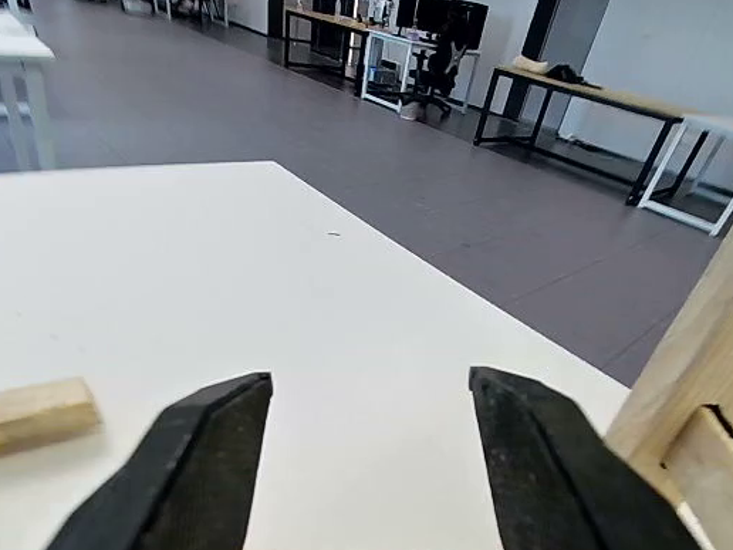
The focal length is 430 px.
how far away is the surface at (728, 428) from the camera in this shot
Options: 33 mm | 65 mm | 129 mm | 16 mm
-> 129 mm
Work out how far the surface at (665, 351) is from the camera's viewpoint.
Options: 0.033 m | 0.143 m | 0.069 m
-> 0.143 m
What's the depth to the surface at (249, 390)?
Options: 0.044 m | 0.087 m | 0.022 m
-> 0.087 m
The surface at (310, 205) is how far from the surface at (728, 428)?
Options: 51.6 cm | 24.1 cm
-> 51.6 cm
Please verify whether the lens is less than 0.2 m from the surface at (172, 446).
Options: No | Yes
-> Yes
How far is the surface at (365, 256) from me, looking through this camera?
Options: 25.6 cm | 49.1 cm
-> 49.1 cm
